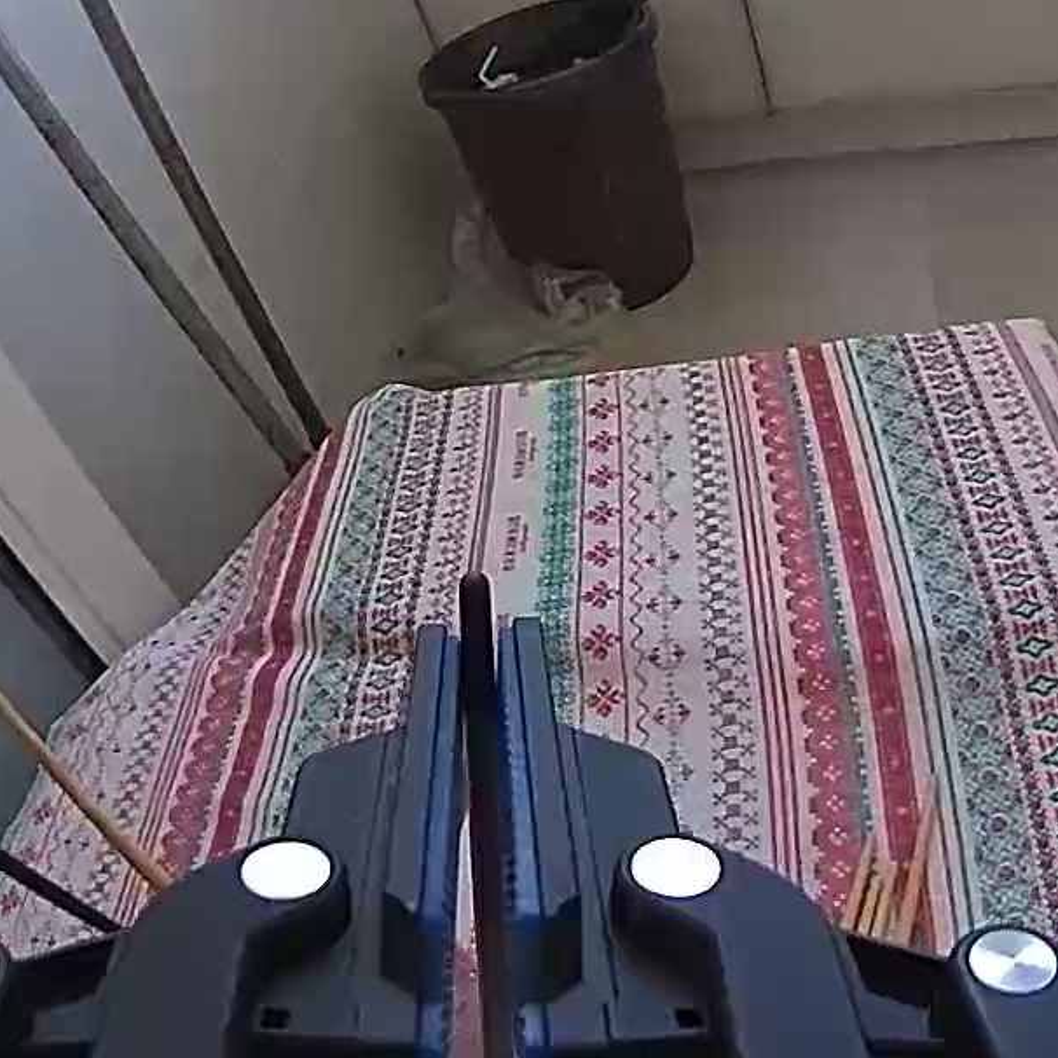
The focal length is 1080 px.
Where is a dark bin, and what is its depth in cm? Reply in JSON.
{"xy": [550, 98], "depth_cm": 99.7}
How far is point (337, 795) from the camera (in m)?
0.090
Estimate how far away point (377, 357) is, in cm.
114.7
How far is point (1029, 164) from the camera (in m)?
1.132
